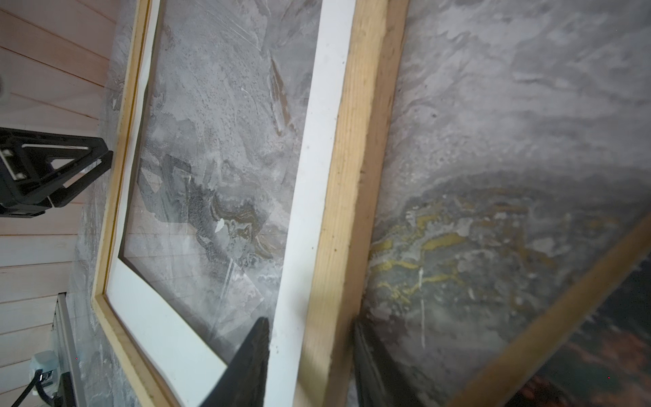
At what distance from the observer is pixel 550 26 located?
7.0 cm

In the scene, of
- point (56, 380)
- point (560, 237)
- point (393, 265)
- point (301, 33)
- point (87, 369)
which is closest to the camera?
point (560, 237)

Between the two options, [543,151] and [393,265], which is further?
[393,265]

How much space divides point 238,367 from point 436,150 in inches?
3.78

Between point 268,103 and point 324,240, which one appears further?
point 268,103

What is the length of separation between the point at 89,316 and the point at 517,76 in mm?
542

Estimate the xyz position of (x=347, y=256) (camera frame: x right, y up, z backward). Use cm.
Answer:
(1.4, -2.0, -8.4)

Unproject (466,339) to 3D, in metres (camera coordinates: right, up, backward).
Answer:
(0.052, -0.043, -0.075)

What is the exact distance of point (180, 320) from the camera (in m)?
0.181

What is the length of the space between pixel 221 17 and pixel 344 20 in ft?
0.443

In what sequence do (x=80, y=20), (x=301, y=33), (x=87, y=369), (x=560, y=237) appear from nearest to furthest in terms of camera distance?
(x=560, y=237), (x=301, y=33), (x=87, y=369), (x=80, y=20)

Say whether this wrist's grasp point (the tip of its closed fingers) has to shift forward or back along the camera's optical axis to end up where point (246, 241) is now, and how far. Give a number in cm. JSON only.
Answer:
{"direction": "forward", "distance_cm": 5.2}

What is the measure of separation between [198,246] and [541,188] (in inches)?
7.79

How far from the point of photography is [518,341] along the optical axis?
0.218ft

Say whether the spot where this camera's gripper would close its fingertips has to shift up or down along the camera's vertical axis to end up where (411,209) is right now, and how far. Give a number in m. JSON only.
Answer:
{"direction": "up", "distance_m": 0.047}

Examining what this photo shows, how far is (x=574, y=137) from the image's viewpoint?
0.213ft

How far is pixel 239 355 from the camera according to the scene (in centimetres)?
7.2

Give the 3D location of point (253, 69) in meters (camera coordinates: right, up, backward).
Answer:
(-0.039, 0.085, -0.158)

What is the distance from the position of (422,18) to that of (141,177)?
307 mm

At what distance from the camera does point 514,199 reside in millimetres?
71

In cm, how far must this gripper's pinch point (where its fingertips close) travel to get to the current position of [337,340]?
1.4

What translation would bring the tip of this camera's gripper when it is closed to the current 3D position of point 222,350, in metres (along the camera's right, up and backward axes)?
(-0.056, -0.043, -0.056)

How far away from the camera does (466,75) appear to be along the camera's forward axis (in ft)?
0.269

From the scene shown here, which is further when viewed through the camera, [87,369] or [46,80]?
[46,80]

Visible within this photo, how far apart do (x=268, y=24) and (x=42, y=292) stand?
2.451 ft

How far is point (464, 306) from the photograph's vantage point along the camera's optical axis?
0.076 metres

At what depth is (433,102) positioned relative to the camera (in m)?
0.088
